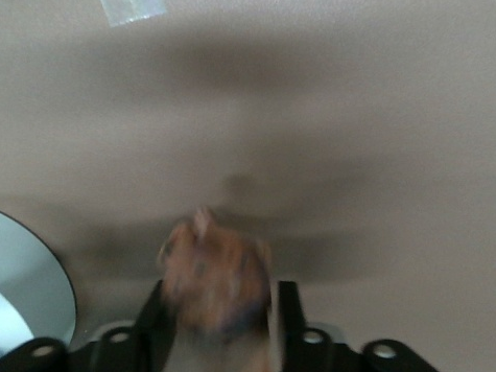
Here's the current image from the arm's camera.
| gripper-frame in-plane fingertip move to the lion statue at (x=215, y=277) | 0 in to the left, 1 in up |
